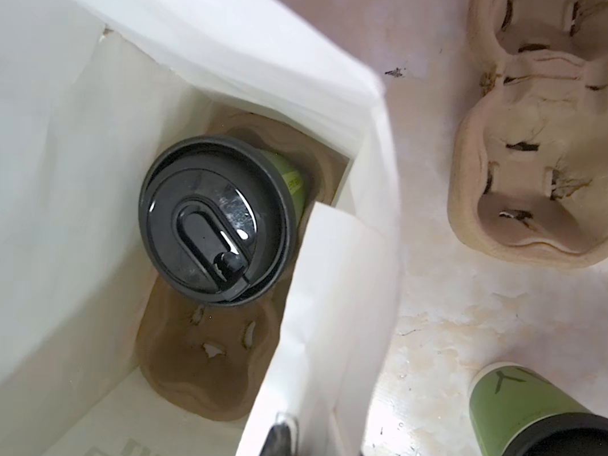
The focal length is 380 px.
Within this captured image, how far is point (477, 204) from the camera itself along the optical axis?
0.785 ft

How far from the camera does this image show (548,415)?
0.22 m

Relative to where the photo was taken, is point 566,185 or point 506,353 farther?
point 506,353

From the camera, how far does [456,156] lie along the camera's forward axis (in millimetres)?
249

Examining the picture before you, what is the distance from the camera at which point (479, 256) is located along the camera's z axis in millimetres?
310

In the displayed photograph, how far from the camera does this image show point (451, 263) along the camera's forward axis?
314mm

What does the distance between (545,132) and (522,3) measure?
0.09 meters

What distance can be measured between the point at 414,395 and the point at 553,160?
205mm

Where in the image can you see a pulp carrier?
(202,366)

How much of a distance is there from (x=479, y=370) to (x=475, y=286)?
0.215ft

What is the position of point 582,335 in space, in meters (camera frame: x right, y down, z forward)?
(0.223, 0.080, 0.305)

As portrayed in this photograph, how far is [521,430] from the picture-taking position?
0.22 meters

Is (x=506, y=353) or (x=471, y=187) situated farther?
(x=506, y=353)

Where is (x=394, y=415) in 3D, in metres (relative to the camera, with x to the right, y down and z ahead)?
(0.078, 0.150, 0.330)

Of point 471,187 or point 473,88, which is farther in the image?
point 473,88

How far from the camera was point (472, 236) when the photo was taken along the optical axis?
0.24m

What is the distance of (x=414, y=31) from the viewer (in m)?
0.30

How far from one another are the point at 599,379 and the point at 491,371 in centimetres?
9.0
